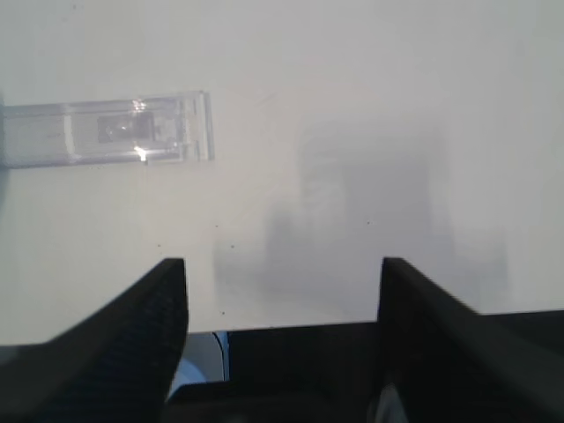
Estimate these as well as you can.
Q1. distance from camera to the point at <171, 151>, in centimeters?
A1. It's 24.6 cm away.

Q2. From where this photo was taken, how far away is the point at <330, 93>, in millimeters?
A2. Maybe 250 mm.

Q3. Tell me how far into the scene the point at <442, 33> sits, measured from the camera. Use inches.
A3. Close to 9.9 in.

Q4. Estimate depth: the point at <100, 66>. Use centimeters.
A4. 24.2 cm.

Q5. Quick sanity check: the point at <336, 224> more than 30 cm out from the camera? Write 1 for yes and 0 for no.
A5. 0

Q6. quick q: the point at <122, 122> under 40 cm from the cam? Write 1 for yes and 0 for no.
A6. 1

